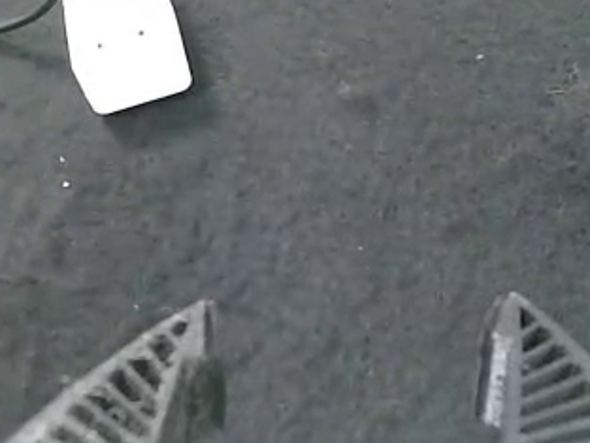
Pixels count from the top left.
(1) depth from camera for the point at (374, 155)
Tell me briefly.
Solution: Roughly 227 millimeters.
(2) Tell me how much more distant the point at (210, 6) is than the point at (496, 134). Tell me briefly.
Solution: I'd say 38 millimeters.
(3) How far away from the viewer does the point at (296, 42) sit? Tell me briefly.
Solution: 251 millimeters, roughly.
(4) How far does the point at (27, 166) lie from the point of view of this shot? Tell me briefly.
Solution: Maybe 240 millimeters.
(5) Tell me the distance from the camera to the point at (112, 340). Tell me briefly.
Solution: Somewhere near 210 millimeters.
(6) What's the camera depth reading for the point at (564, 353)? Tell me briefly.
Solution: That's 117 millimeters.
